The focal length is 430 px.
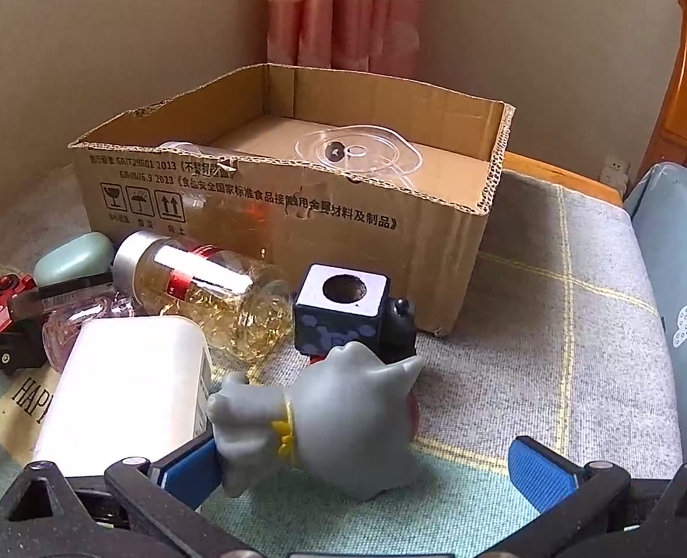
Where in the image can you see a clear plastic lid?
[355, 155]

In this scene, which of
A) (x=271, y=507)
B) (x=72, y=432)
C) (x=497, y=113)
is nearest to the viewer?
(x=72, y=432)

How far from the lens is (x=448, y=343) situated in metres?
0.22

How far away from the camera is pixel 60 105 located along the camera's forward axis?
1.229 ft

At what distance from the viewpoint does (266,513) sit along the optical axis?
0.15 metres

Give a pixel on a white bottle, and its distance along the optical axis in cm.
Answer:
(122, 397), 13.8 cm

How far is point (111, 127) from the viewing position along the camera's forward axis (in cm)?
26.0

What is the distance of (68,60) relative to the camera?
14.18 inches

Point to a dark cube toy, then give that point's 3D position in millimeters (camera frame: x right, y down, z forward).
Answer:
(337,309), at (-2, 12, 166)

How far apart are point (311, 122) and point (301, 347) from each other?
31.5cm

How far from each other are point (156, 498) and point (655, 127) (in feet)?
4.53

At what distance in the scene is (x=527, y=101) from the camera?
116.1cm

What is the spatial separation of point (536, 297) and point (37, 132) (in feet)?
1.59

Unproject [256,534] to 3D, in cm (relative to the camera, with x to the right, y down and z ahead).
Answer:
(-3.4, 9.4, 14.0)

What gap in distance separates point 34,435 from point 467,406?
8.40 inches

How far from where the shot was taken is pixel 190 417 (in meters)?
0.14

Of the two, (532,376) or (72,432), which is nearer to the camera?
(72,432)

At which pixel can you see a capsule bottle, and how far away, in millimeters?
(203, 292), 187 millimeters

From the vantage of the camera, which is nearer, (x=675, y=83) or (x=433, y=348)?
(x=433, y=348)

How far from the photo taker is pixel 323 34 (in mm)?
640

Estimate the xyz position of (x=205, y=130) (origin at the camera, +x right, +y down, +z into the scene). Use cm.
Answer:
(-12.4, -13.5, 36.2)

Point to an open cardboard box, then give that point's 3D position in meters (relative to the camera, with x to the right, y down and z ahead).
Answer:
[291,210], at (-0.025, -0.033, 0.204)
